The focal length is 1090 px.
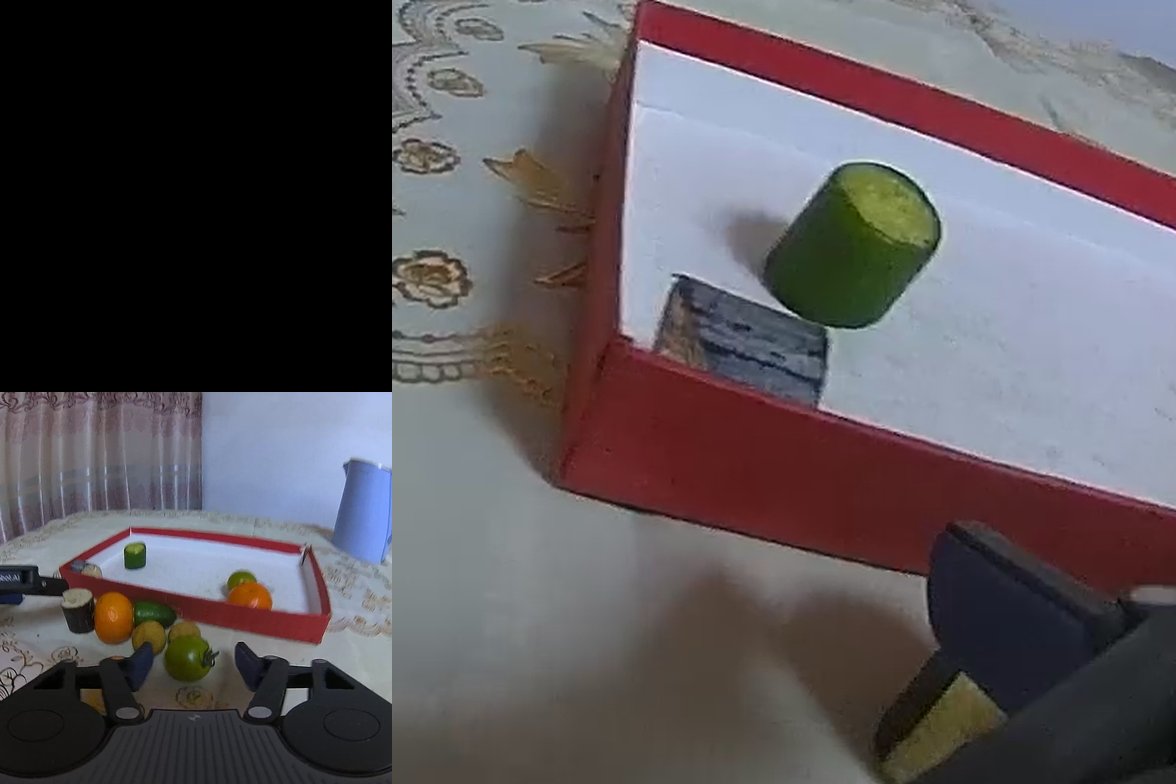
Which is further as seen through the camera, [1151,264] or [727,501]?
[1151,264]

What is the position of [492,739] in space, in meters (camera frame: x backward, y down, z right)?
(-0.148, 0.051, -0.040)

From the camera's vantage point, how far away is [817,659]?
0.186 meters

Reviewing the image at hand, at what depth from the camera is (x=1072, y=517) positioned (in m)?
0.201

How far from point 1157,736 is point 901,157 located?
0.288 metres

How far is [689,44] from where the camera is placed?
0.327 m

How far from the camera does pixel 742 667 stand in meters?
0.178

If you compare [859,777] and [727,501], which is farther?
[727,501]

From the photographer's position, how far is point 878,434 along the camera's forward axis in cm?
18.7

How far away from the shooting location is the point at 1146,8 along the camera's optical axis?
112.7cm

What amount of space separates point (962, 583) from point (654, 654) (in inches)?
2.35

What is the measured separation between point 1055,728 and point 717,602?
11.3 centimetres

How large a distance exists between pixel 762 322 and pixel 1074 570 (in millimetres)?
80

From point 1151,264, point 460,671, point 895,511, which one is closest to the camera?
point 460,671

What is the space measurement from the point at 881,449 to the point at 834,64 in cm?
18.8

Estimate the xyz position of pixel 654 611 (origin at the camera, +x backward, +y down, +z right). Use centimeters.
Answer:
(-18.1, 3.7, -2.1)

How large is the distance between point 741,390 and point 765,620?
0.135ft

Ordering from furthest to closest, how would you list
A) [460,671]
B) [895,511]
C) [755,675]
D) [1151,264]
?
1. [1151,264]
2. [895,511]
3. [755,675]
4. [460,671]

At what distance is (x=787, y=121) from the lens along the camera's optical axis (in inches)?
13.50

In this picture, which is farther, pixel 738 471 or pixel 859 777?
pixel 738 471

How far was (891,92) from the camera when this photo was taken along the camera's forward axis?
34.6 cm

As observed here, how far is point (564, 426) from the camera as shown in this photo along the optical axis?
0.647 feet

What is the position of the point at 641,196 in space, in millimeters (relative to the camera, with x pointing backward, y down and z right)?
(-285, -52, -38)
